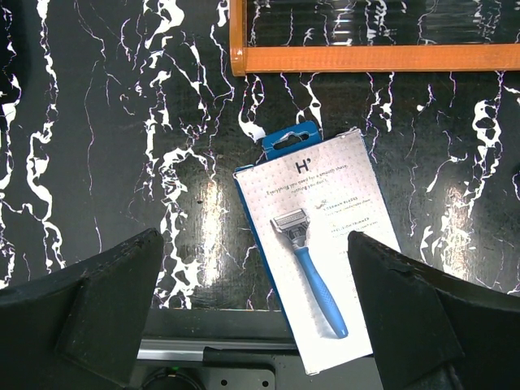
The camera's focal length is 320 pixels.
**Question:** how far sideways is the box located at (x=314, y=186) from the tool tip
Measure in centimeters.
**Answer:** Right 4.6 centimeters.

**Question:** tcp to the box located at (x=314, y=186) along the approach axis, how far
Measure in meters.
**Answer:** 0.098 meters.

